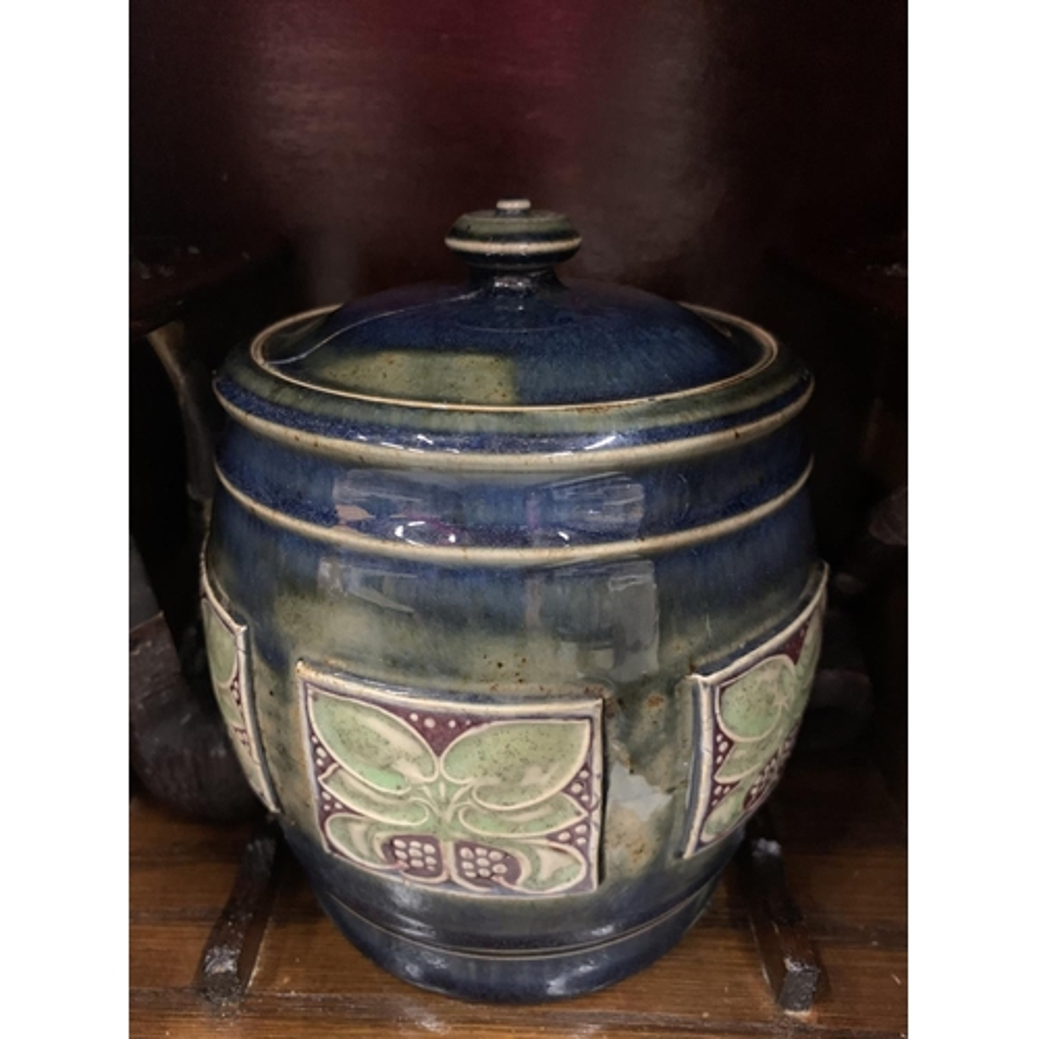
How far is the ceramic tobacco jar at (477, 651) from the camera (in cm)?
20.7
